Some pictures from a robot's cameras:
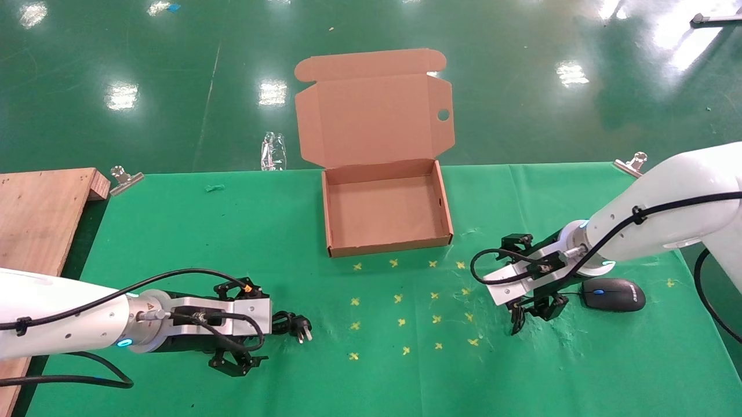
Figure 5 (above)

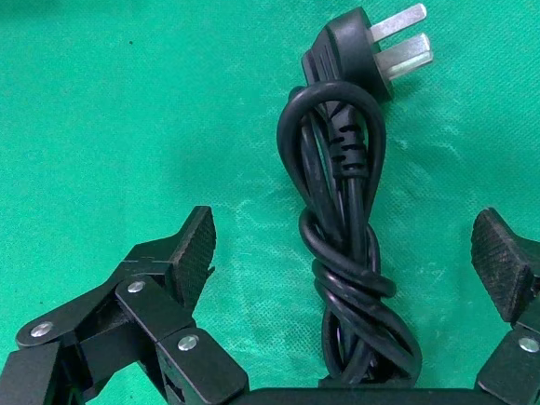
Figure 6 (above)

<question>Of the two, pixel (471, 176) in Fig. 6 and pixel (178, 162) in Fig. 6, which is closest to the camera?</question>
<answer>Pixel (471, 176) in Fig. 6</answer>
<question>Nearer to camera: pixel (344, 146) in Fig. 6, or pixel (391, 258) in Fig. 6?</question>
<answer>Pixel (344, 146) in Fig. 6</answer>
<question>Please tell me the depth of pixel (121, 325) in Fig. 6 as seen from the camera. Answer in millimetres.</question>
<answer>106 millimetres</answer>
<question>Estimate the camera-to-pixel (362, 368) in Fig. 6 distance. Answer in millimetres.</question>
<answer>144 millimetres</answer>
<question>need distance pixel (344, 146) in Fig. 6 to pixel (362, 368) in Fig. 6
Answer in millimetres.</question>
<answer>80 millimetres</answer>
